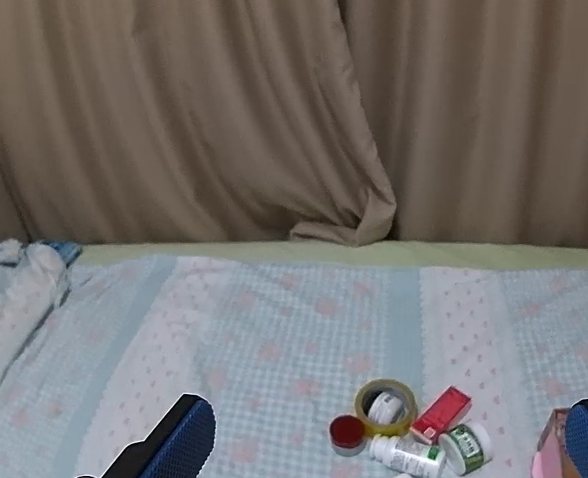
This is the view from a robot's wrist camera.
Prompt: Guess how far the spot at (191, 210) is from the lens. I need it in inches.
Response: around 45.2 in

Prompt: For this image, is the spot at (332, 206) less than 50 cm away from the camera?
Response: no

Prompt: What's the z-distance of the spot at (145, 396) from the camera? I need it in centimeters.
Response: around 73.6 cm

